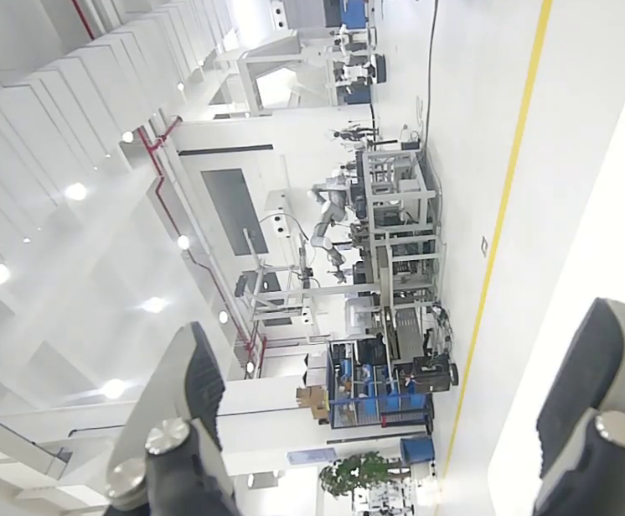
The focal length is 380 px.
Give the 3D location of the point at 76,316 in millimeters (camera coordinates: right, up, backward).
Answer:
(-2706, -755, -5008)

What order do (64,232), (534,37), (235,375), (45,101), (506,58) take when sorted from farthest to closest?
(235,375) → (64,232) → (45,101) → (506,58) → (534,37)

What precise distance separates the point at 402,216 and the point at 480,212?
1.395 meters

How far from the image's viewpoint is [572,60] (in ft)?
4.835

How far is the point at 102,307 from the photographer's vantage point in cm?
535.1

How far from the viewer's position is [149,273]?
6.021 m

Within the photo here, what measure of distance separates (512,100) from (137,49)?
169.91 inches

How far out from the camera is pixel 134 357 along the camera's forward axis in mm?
5672

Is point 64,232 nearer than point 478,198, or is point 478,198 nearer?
point 478,198

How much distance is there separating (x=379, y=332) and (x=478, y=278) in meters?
2.008

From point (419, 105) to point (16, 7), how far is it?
4163 mm

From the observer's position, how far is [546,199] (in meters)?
1.724

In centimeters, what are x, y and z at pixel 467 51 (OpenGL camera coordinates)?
(118.5, 152.4, -278.2)

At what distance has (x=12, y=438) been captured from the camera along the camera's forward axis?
4.465 meters

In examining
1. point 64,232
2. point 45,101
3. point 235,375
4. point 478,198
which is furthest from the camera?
point 235,375

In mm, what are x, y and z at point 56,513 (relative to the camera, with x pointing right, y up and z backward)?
(-3255, -3385, -5272)

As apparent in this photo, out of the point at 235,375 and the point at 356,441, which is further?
the point at 235,375

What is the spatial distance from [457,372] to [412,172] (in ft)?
7.552

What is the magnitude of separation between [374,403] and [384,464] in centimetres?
104.0

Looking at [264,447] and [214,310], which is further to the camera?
[214,310]

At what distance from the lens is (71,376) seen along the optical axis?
5.053 metres

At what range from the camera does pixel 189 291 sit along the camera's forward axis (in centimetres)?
650.0

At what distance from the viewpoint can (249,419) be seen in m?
5.907
